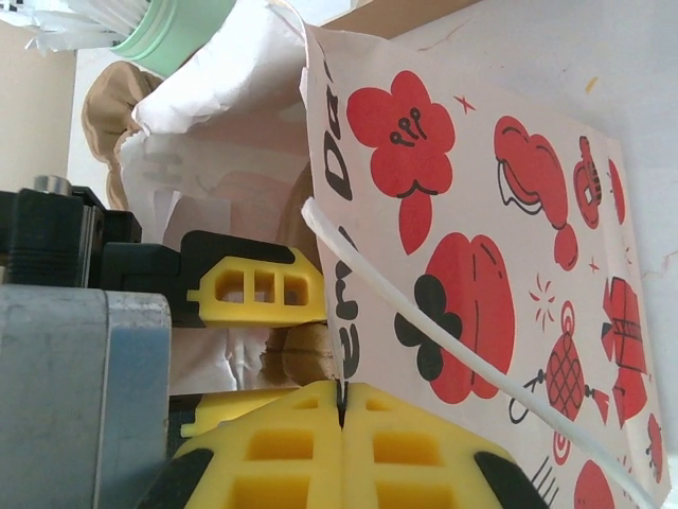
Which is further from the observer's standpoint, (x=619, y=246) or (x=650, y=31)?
(x=650, y=31)

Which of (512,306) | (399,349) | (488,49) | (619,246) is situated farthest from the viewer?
(488,49)

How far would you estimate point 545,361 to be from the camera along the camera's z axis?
18.5 cm

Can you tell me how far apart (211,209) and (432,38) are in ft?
0.949

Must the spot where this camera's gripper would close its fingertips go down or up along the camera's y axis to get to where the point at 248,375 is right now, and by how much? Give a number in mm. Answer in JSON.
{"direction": "down", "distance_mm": 20}

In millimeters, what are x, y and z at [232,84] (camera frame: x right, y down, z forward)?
(-35, -57, 139)

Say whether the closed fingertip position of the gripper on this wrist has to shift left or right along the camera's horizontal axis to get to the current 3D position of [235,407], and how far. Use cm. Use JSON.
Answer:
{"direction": "left", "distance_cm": 3.2}

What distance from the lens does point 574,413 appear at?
195 millimetres

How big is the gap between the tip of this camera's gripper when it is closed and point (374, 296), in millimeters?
31

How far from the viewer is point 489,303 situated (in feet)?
0.538

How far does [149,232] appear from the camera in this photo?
0.181 meters

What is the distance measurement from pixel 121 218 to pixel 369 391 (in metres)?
0.104

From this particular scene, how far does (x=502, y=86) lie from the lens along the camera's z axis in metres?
0.336

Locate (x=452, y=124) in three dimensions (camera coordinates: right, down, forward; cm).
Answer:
(4.5, -5.1, 16.3)

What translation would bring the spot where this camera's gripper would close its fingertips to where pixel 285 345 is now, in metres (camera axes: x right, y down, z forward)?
(-0.022, 0.002, 0.071)

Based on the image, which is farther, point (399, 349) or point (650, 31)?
point (650, 31)

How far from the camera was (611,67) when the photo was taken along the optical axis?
29.5 cm

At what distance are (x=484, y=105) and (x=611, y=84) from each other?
184 millimetres

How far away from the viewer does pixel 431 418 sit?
0.074 metres

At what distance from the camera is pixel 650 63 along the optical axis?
0.283 meters

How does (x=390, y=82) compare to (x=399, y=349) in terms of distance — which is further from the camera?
(x=390, y=82)

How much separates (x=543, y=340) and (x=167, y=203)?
0.583 feet

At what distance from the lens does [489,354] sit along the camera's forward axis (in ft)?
0.523

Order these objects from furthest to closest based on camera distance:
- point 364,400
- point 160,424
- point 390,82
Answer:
point 390,82, point 364,400, point 160,424

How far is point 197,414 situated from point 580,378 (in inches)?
7.12

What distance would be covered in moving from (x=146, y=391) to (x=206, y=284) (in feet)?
0.229

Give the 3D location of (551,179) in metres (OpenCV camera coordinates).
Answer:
(0.106, -0.037, 0.205)
